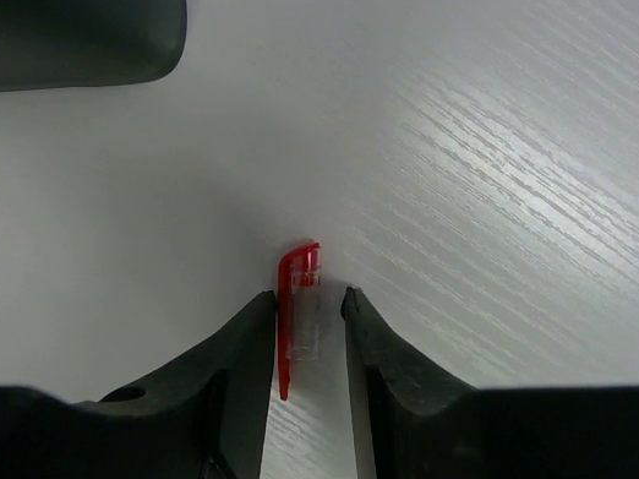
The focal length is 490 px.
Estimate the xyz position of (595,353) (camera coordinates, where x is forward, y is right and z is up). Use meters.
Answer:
(0.154, 0.089, -0.037)

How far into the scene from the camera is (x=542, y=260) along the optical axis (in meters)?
0.15

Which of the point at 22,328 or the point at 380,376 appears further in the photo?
the point at 22,328

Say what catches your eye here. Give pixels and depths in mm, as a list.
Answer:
- desk (520,124): 145 mm
- small red-clipped cap (298,324): 153 mm
- white table (484,124): 145 mm

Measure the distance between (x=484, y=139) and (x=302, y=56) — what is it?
0.196ft

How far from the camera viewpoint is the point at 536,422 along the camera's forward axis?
0.105 feet

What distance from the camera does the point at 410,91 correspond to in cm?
14.4

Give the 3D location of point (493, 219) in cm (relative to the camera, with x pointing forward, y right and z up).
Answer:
(14.9, 5.4, 0.6)

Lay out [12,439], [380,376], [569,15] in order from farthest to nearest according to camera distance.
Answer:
[569,15], [380,376], [12,439]

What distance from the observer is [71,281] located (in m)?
0.15

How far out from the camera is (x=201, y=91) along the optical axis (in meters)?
0.14

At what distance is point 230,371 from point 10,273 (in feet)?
0.36

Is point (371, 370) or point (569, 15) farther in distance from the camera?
point (569, 15)

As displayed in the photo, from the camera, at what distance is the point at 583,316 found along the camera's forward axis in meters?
0.15

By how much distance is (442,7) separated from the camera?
0.460ft

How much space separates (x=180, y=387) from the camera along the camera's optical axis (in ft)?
0.25

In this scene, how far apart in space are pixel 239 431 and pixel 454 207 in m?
0.09

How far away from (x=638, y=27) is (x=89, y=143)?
0.17 meters
